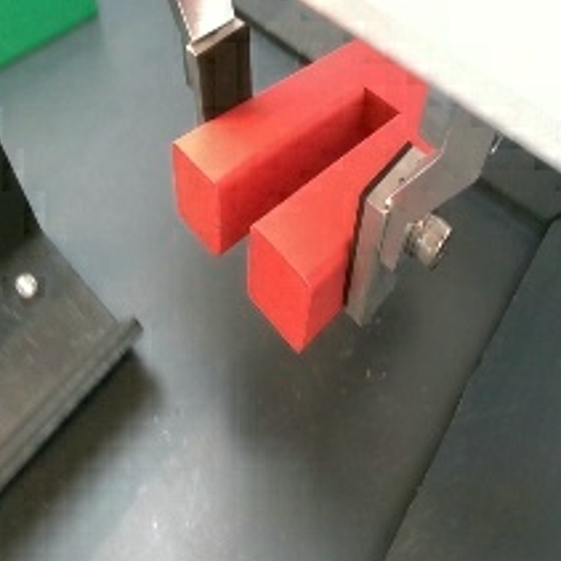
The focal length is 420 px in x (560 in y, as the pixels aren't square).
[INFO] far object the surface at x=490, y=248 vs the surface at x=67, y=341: the surface at x=490, y=248
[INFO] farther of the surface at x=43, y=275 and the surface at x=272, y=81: the surface at x=272, y=81
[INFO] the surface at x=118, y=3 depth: 35.9 cm
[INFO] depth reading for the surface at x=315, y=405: 20.2 cm
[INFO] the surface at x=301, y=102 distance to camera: 16.2 cm
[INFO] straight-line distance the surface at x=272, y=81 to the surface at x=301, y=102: 16.7 cm
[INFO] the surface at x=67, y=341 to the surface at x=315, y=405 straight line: 12.5 cm
